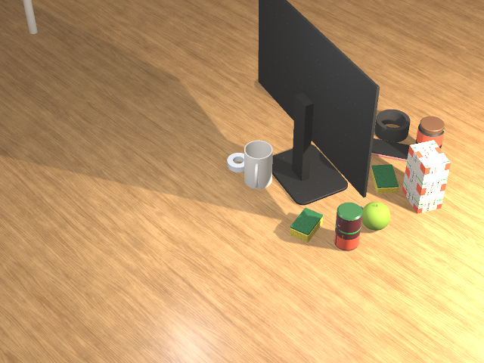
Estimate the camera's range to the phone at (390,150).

~8.3ft

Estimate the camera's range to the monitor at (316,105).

~7.4ft

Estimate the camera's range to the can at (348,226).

~7.2ft

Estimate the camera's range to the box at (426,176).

~7.4ft

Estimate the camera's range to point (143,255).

~7.4ft

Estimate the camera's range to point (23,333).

~6.8ft

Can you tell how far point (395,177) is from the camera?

~7.9ft

